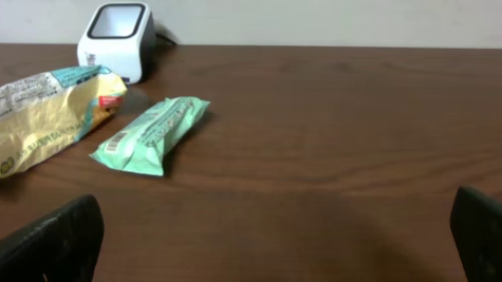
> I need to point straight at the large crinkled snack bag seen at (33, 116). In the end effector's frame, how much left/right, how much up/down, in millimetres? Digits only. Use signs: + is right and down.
-241, 88
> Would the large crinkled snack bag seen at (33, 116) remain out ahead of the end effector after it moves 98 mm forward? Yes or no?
Yes
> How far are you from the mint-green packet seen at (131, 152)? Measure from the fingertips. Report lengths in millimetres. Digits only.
268
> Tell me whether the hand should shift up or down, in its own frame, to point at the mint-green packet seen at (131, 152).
down
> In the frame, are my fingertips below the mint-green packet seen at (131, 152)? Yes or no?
Yes
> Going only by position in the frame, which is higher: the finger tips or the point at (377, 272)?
The finger tips
